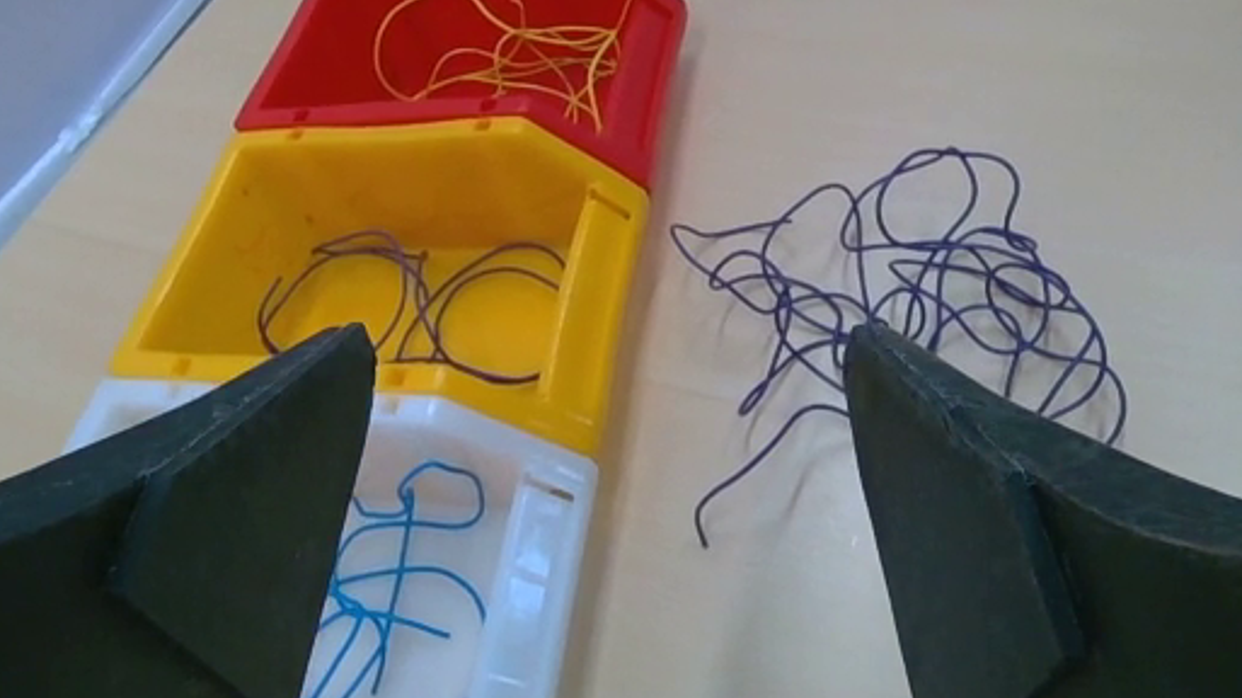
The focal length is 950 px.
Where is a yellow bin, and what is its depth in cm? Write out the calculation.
Location: (456, 190)
Endpoints: (186, 225), (625, 298)
Size in the image = sqrt((625 - 186)^2 + (298 - 225)^2) = 445 px
Actual size: about 17.9 cm
Distance from the camera = focal length * actual size / size in the image = 950 * 17.9 / 445 = 38.2 cm
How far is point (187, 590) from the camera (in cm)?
9.2
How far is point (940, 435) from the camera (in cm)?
10.6
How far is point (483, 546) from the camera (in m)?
0.352
